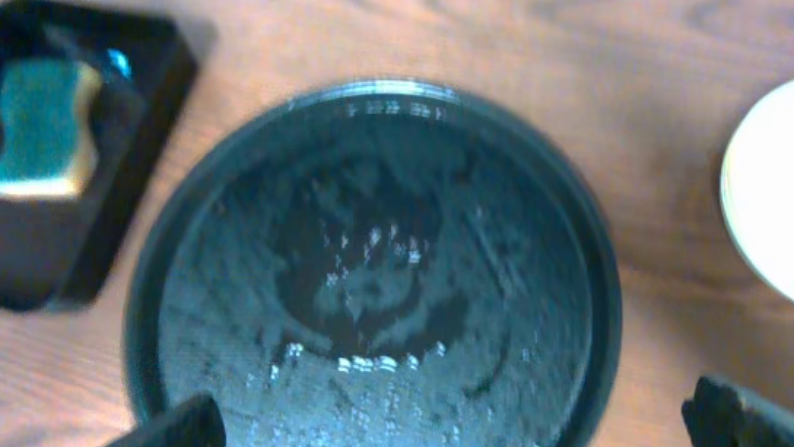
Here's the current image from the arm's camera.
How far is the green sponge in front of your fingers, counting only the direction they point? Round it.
Projected onto the approach axis, the distance from the fingertips to the green sponge comes to 12 in.

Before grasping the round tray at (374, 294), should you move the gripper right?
No.

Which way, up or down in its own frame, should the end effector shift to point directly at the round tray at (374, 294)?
In the gripper frame, the vertical direction toward the round tray at (374, 294) is down.

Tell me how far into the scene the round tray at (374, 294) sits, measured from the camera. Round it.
The estimated depth of the round tray at (374, 294) from the camera is 14 in.

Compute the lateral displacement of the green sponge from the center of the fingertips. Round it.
The lateral shift required before the jaws line up with the green sponge is 13 in to the left.

